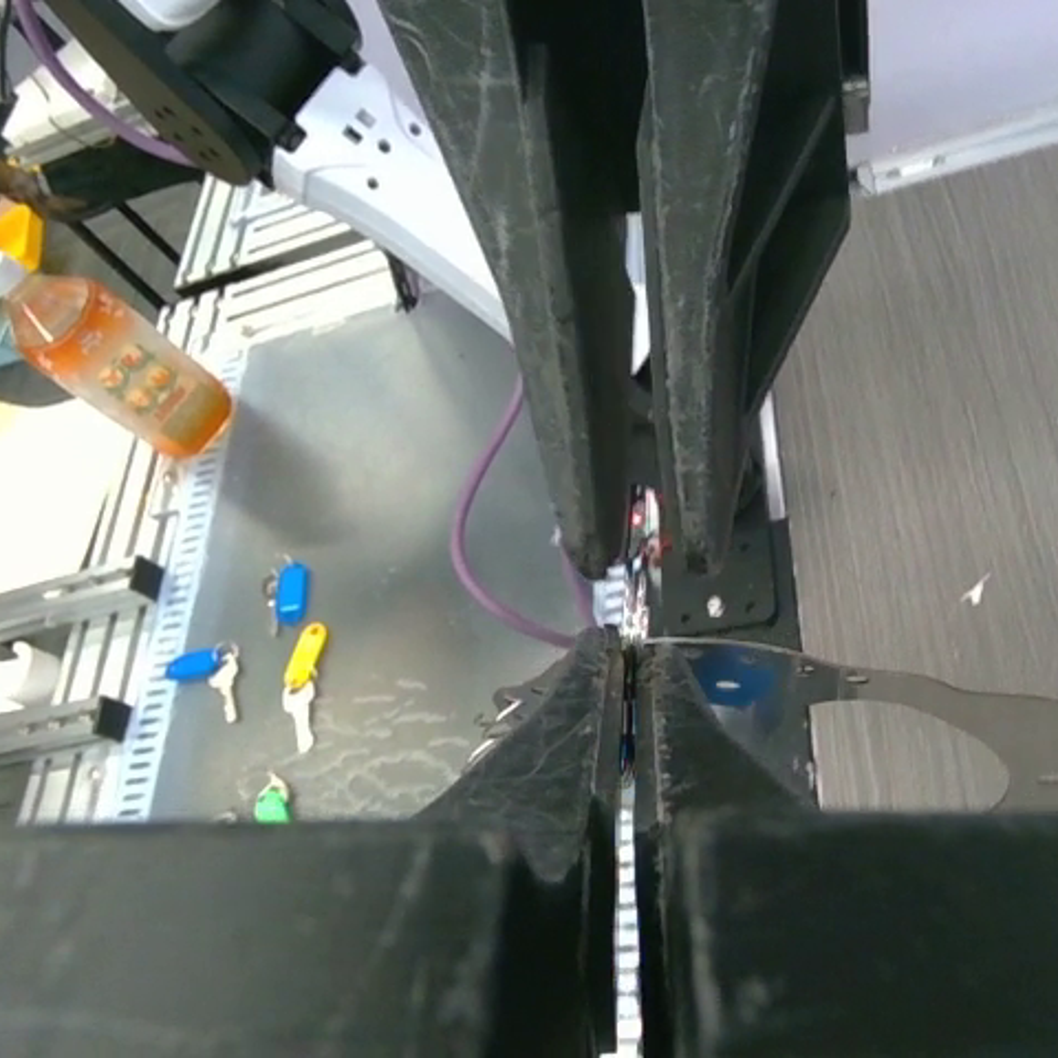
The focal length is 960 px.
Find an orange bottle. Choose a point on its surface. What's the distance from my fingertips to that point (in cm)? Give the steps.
Where the fingertips would meet: pixel (632, 656), depth: about 14.9 cm
Orange bottle: pixel (89, 342), depth: about 69.1 cm
Forward = object depth - fingertip depth = 69.1 - 14.9 = 54.2 cm
Right of the fingertips: about -40.8 cm
Down from the fingertips: about -16.3 cm
Distance = sqrt(forward^2 + right^2 + down^2) = sqrt(54.2^2 + (-40.8)^2 + (-16.3)^2) = 69.8 cm
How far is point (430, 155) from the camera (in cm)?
44.2
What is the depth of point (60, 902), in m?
0.03
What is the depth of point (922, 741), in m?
0.50
